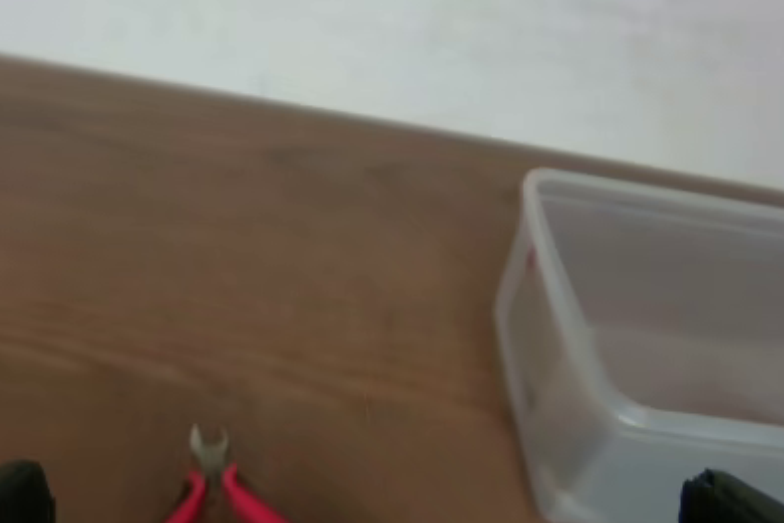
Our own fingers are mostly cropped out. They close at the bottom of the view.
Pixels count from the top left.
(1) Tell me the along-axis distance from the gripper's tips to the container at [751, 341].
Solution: About 12.4 inches.
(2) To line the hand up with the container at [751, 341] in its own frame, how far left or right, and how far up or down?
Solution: Right 10.6 inches, down 6.7 inches.
